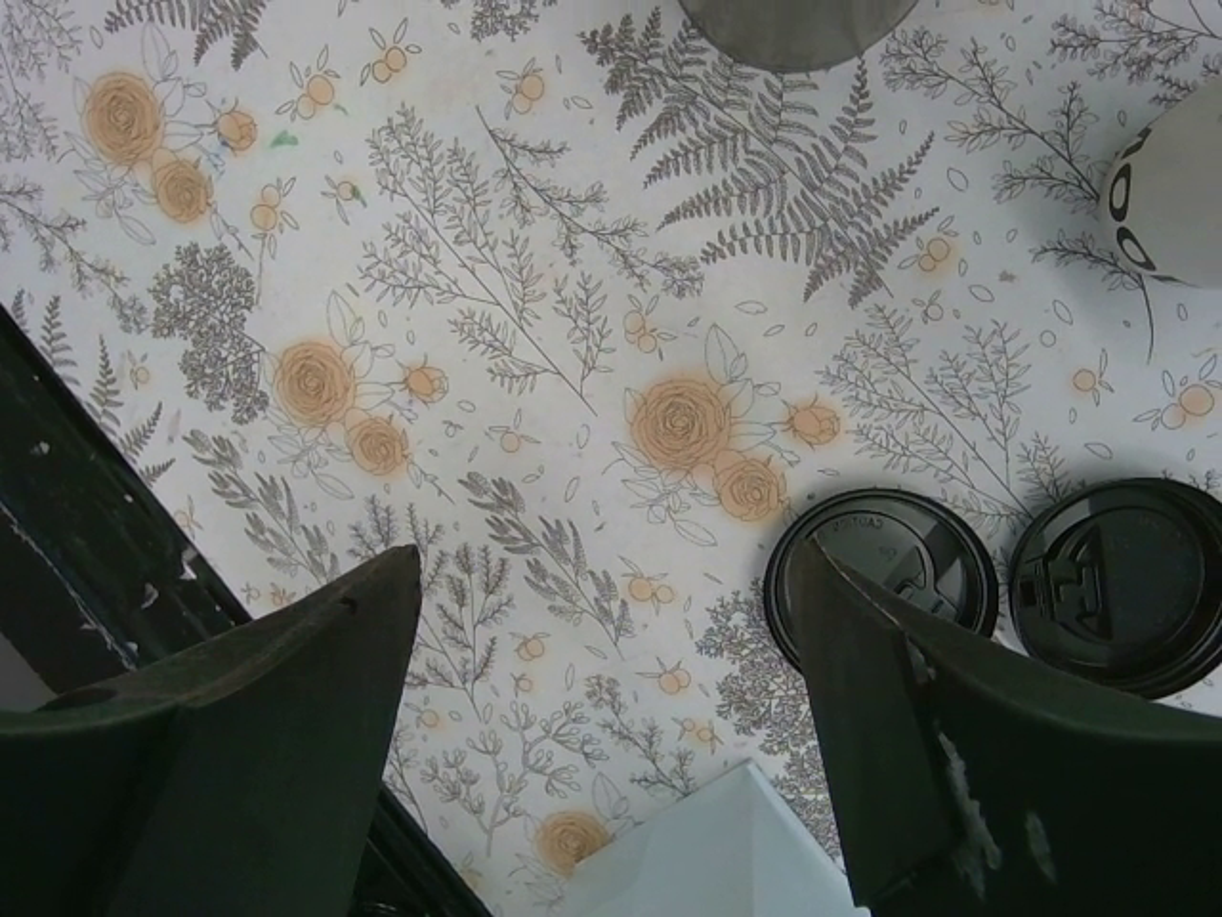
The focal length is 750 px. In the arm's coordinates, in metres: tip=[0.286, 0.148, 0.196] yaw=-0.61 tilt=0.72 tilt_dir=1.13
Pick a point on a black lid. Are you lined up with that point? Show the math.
Black lid: at (902, 539)
Spot straight below the gripper: (673, 444)
Gap right in the picture ≈ 0.097 m
Gap up in the picture ≈ -0.038 m
Picture right, in the arm's axes = (cos(yaw), sin(yaw)) = (cos(-0.61), sin(-0.61)) = (0.820, -0.573)
Picture up, in the arm's axes = (-sin(yaw), cos(yaw)) = (0.573, 0.820)
Move = gap right × picture right + gap up × picture up = 0.097 × (0.820, -0.573) + (-0.038) × (0.573, 0.820) = (0.058, -0.087) m
New position = tip + move = (0.286, 0.148) + (0.058, -0.087) = (0.344, 0.061) m
Distance to move = √(0.058² + (-0.087)²) = 0.105 m
Lined up (within 0.02 m)? 0.105 ≥ 0.02, so no
